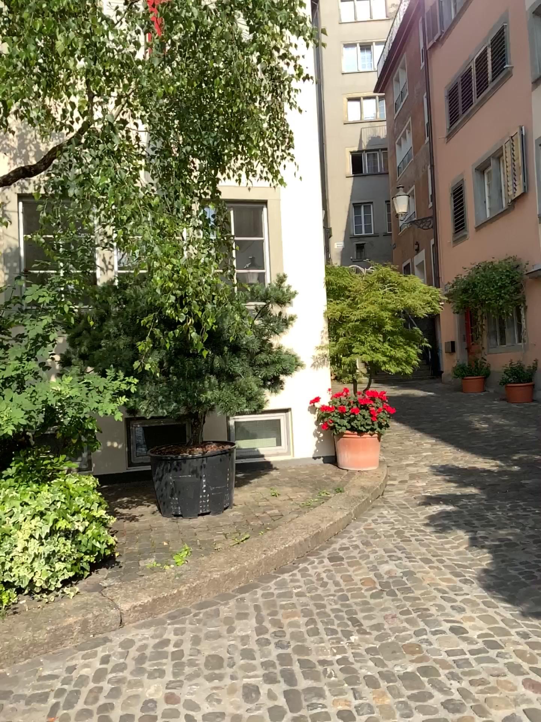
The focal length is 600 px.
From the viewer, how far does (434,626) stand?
2.97 metres

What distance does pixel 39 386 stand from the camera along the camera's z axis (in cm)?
369

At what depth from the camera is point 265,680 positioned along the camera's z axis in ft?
8.45

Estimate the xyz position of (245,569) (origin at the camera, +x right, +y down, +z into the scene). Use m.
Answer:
(-0.17, 1.32, 3.77)

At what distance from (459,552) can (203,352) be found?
2.28 metres

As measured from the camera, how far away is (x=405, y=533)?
447cm

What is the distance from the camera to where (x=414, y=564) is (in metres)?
3.83

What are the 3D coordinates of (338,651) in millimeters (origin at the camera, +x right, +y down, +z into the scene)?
(308, 1352, 2783)

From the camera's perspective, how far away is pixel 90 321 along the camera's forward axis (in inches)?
174

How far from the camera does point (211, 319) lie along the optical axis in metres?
3.83

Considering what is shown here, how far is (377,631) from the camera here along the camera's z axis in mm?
2951

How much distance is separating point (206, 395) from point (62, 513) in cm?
143

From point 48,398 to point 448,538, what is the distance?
2.90 meters

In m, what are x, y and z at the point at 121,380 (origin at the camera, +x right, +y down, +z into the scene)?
(-1.04, 0.15, 4.18)

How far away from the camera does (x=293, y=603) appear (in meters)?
3.34
